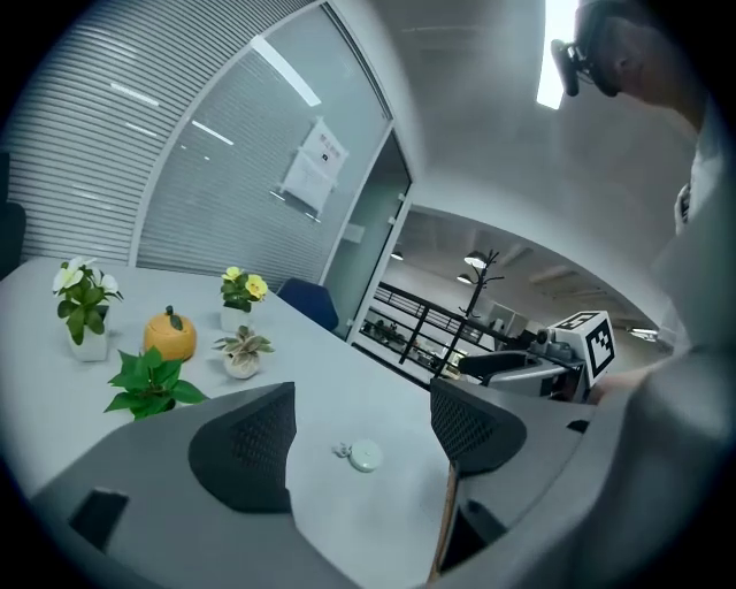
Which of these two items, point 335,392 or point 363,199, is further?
point 363,199

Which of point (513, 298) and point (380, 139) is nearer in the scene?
point (380, 139)

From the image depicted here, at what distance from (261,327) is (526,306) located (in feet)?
12.935

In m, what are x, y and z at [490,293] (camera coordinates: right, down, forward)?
(2.365, -0.064, 2.928)

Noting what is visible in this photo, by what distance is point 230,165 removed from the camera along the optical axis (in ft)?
1.673

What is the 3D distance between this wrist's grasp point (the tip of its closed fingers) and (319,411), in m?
0.234

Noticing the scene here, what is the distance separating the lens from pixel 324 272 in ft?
4.372

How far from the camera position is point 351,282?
2234 millimetres

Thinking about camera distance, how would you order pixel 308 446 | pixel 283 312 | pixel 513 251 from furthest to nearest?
pixel 513 251, pixel 283 312, pixel 308 446

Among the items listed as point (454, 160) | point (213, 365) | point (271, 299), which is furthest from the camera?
point (454, 160)

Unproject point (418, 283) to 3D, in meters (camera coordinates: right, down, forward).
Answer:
(1.081, -0.290, 3.593)

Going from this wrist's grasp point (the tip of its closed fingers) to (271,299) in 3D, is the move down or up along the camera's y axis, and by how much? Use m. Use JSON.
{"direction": "up", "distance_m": 0.043}

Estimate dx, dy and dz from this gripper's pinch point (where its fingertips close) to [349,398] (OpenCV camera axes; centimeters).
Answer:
(-4.5, 15.7, 22.0)

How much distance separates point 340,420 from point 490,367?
10.06 inches

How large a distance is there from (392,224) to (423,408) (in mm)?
2105

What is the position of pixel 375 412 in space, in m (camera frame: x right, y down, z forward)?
(0.017, 0.233, 0.314)

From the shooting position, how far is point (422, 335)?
225.1cm

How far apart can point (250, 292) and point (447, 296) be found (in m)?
3.596

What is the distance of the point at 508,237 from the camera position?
1754mm

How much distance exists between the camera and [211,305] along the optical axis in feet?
1.369

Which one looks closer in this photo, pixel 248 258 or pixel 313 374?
pixel 313 374

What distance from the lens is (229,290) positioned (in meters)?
0.319

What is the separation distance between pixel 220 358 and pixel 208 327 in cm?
12.3

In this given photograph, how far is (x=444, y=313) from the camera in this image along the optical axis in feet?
6.678

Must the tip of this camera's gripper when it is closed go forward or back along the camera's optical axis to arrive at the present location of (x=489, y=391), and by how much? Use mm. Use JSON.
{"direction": "back", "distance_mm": 52}

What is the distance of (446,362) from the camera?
1.832 m

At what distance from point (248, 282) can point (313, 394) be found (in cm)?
27.4
